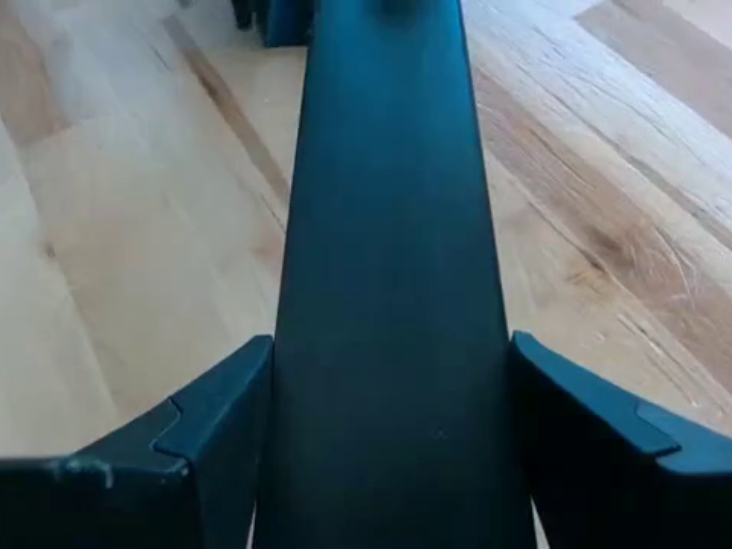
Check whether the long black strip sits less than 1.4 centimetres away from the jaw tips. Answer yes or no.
no
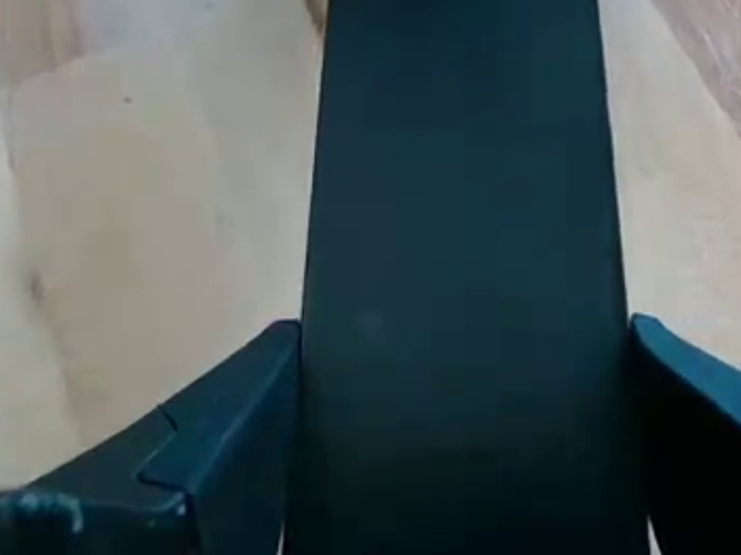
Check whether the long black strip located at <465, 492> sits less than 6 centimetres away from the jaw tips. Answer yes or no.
yes
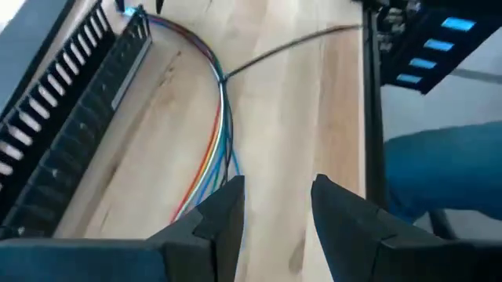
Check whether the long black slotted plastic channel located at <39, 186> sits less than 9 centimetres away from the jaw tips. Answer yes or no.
no
